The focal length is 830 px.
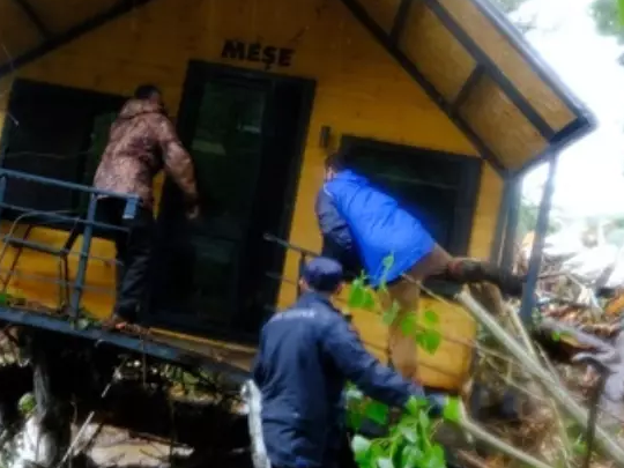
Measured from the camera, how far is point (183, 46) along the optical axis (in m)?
7.64

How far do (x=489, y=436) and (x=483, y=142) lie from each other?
3506 millimetres

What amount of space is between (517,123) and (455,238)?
1289 mm

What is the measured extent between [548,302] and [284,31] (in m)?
6.11

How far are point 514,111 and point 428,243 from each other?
1240 mm

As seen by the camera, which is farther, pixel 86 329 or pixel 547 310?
pixel 547 310

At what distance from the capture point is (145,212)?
6.44m

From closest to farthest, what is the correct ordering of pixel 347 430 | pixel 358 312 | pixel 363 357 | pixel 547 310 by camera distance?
1. pixel 363 357
2. pixel 347 430
3. pixel 358 312
4. pixel 547 310

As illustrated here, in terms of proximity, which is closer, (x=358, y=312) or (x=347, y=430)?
(x=347, y=430)

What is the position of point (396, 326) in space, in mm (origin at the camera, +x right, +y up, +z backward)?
(529, -584, -5296)

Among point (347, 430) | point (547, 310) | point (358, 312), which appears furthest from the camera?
point (547, 310)

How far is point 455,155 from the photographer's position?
7.46 meters

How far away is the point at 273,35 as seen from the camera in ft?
25.1

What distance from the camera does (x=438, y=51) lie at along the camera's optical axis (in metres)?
6.82

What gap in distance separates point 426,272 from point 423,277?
0.07 meters

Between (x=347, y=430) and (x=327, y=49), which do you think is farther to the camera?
(x=327, y=49)

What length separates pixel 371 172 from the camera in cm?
743

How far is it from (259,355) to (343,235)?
1335 mm

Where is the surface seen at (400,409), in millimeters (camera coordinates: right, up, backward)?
(525, -1059, -5064)

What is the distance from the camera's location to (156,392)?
25.9 feet

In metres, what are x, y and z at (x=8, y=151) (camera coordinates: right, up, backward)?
(-2.77, 0.75, -7.34)

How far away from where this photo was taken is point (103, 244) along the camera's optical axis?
7.37 m

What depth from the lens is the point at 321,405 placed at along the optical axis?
4.92 meters
